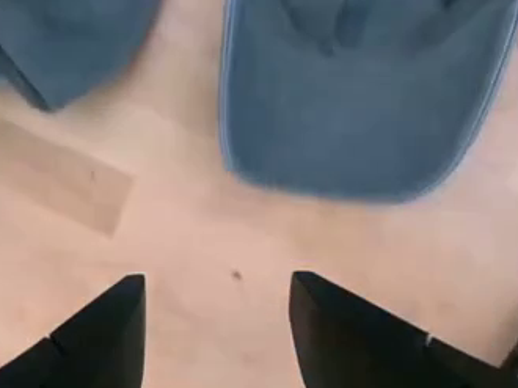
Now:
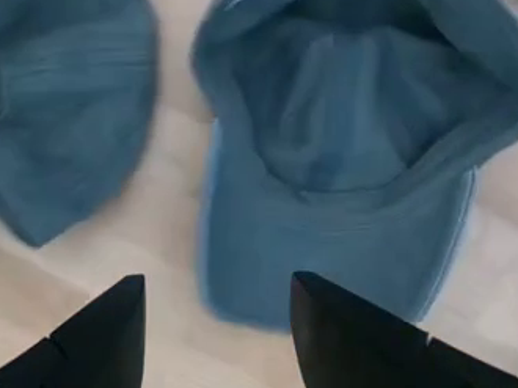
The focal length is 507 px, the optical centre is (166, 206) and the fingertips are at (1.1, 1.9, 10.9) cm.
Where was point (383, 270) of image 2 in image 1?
[413, 125]
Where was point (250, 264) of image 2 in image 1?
[274, 124]
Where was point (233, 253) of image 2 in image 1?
[256, 111]
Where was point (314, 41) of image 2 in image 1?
out of view
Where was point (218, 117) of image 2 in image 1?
out of view
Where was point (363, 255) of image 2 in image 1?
[393, 110]
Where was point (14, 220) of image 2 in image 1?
[29, 85]
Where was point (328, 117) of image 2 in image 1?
out of view
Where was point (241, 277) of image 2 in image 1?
[267, 141]
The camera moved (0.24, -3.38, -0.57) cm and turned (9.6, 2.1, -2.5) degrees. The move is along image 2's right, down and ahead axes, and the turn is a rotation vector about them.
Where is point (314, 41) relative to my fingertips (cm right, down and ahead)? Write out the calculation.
Match in image 1: out of view, so can't triangulate
Depth ≈ 31.1 cm
Right of the camera = (x − centre x) × depth ÷ focal length = (314 − 166) × 31.1 ÷ 507 = 9.1 cm
Down from the camera = (y − centre y) × depth ÷ focal length = (41 − 206) × 31.1 ÷ 507 = -10.1 cm
From the fingertips = (right, down, depth) − fingertips = (9.1, -10.1, 31.1) − (1.1, 1.9, 10.9) = (8.0, -12.0, 20.2) cm
Would closing now pinch that exact spot? no
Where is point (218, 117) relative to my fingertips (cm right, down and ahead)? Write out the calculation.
Match in image 1: out of view, so can't triangulate
Depth ≈ 28.4 cm
Right of the camera = (x − centre x) × depth ÷ focal length = (218 − 166) × 28.4 ÷ 507 = 2.9 cm
Down from the camera = (y − centre y) × depth ÷ focal length = (117 − 206) × 28.4 ÷ 507 = -5.0 cm
From the fingertips = (right, down, depth) − fingertips = (2.9, -5.0, 28.4) − (1.1, 1.9, 10.9) = (1.8, -6.9, 17.5) cm
Would closing now pinch that exact spot? no
